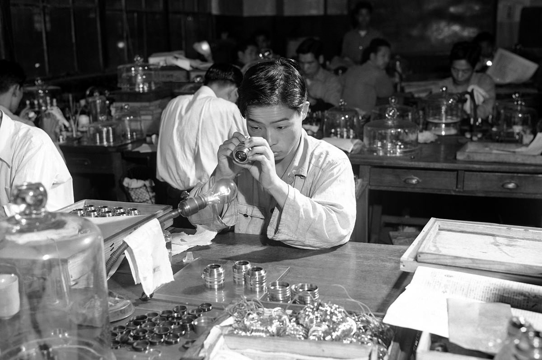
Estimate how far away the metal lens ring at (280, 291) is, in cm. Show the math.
Opposite edges: (266, 291), (291, 291)
Physical size: about 6.8 cm
Size in the image = 291 - 266 = 25 px
Focal length: about 580 px
Distance = focal length * physical size / size in the image = 580 * 6.8 / 25 = 157.8 cm
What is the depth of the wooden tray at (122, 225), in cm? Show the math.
Opposite edges: (60, 209), (171, 208)
Physical size: about 36.3 cm
Size in the image = sqrt((171 - 60)^2 + (209 - 208)^2) = 111 px
Distance = focal length * physical size / size in the image = 580 * 36.3 / 111 = 189.7 cm
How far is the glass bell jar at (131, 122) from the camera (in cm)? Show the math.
Opposite edges: (123, 104), (137, 139)
Physical size: about 34.0 cm
Size in the image = sqrt((137 - 123)^2 + (139 - 104)^2) = 38 px
Distance = focal length * physical size / size in the image = 580 * 34.0 / 38 = 518.9 cm
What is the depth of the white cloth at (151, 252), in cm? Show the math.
Opposite edges: (138, 227), (159, 287)
Physical size: about 17.7 cm
Size in the image = sqrt((159 - 138)^2 + (287 - 227)^2) = 64 px
Distance = focal length * physical size / size in the image = 580 * 17.7 / 64 = 160.4 cm
